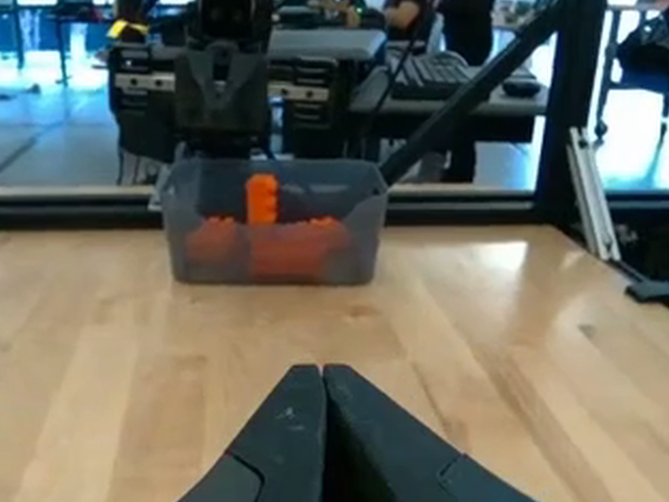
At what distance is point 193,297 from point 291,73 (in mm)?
200

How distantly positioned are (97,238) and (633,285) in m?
0.505

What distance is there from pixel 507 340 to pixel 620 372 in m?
0.077

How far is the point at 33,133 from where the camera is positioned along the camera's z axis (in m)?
4.070

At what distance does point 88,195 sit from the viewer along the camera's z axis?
76.3cm

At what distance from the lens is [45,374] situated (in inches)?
17.27

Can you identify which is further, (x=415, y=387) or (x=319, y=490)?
(x=415, y=387)

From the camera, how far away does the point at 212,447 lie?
0.377 metres

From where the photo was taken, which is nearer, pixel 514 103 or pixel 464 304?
pixel 464 304

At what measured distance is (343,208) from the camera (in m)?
0.586

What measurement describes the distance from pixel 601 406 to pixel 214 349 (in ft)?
0.833

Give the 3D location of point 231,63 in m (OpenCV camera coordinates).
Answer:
(-0.081, -0.146, 0.540)

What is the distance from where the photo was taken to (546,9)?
724 millimetres

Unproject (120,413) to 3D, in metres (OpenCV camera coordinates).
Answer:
(-0.130, 0.098, 0.404)

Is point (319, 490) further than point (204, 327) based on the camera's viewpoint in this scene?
No

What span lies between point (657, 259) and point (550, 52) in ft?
0.876

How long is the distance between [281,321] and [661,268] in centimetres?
50.2

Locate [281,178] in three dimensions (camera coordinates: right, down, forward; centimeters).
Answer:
(-5.1, -6.6, 64.2)

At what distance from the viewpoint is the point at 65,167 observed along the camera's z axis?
3.398 meters

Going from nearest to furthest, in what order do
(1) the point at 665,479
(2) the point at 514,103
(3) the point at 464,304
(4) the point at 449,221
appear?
(1) the point at 665,479
(3) the point at 464,304
(4) the point at 449,221
(2) the point at 514,103

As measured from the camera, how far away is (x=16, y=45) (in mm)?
4456

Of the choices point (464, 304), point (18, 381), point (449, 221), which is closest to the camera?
point (18, 381)

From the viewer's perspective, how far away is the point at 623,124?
12.949 ft
